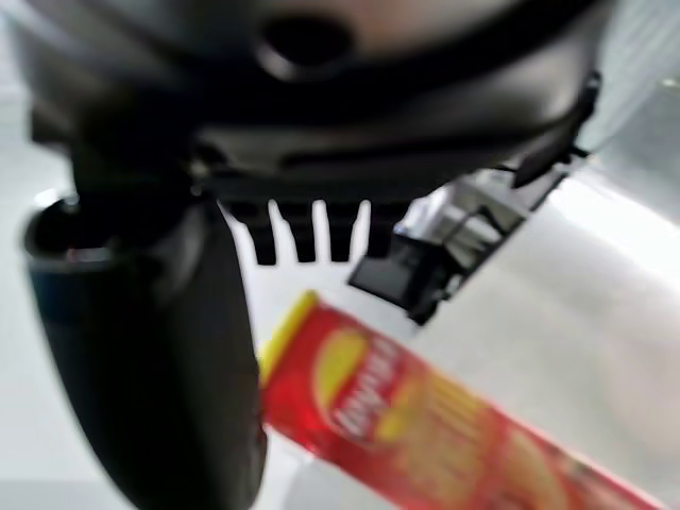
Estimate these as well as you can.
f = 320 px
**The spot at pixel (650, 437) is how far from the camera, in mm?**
182 millimetres.

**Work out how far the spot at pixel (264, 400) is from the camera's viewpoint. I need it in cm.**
15.1 centimetres.

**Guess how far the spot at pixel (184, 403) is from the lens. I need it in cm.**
7.2 centimetres.

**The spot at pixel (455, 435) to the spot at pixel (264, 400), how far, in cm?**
8.8 centimetres.

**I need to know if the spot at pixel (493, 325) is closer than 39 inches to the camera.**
Yes.

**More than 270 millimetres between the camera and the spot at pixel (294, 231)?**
No.

